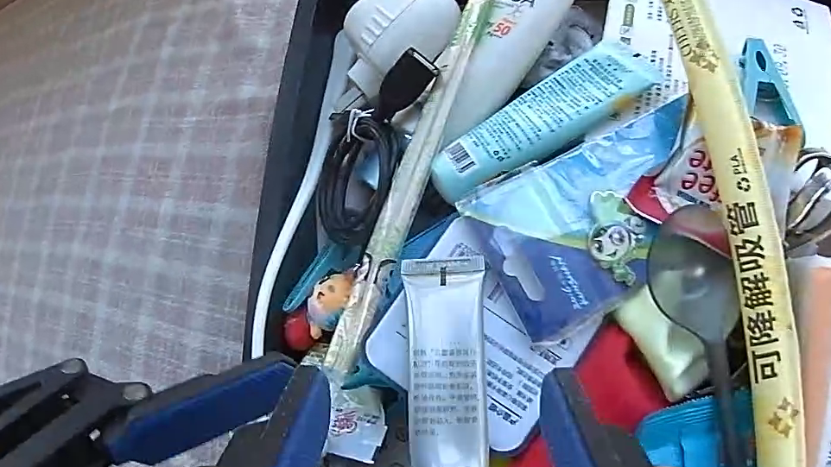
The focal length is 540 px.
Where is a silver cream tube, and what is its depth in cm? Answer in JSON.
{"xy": [448, 426], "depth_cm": 16.2}
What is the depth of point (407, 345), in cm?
18.3
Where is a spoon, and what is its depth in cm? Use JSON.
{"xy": [688, 278], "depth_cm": 16.8}
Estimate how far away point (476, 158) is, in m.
0.207
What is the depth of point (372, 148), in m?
0.238
